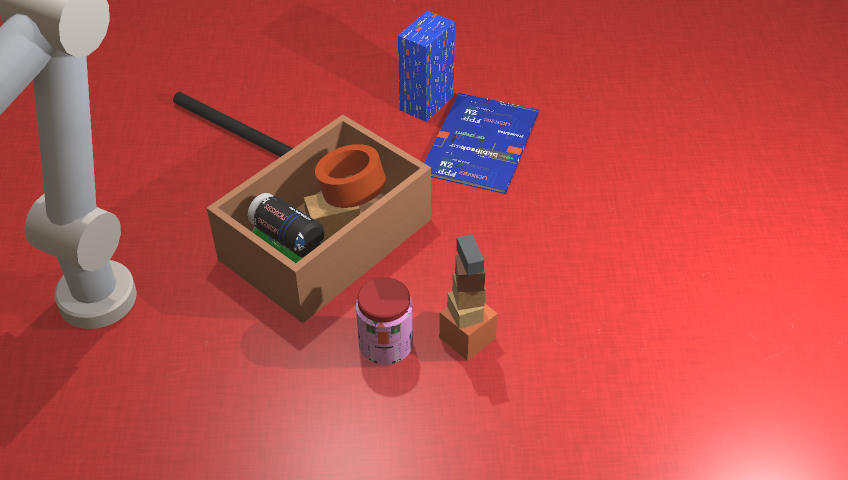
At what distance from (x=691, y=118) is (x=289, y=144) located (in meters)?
0.75

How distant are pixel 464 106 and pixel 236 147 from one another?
0.43 metres

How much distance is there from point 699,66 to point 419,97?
1.893 ft

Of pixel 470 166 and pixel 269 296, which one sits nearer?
pixel 269 296

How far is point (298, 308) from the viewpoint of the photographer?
158.1 centimetres

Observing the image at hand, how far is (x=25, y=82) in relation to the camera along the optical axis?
4.312ft

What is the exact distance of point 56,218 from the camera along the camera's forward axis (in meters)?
1.47

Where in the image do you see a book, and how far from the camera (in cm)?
(481, 142), 187.6 cm

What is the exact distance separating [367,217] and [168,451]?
1.480 feet

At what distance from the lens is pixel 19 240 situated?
1.72m

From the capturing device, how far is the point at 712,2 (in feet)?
7.20

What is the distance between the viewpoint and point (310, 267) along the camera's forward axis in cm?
153.9

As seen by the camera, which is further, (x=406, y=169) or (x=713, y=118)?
(x=713, y=118)

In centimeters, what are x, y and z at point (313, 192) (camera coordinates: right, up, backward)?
(-19.1, 8.2, -178.5)

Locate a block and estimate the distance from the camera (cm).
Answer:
(470,254), 143.5 cm

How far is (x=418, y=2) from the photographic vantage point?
2196mm

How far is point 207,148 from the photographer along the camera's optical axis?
6.167 ft

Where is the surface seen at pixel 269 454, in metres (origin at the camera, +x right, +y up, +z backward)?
(-0.215, -0.299, -1.443)

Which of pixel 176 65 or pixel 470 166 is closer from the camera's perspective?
pixel 470 166
